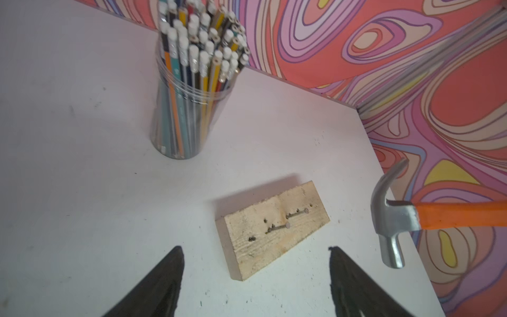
From fingertips to the handle at (439,216), what's the distance?
=> ~20.4 centimetres
How far are the fingers' ends from the hammer at (397,216)?
=> ~17.8 centimetres
Say how far the tool tip is from the block at (252,247).
=> ~16.3 centimetres
What is the separation between the fingertips and the nail at (273,228)?
=> ~17.3 centimetres
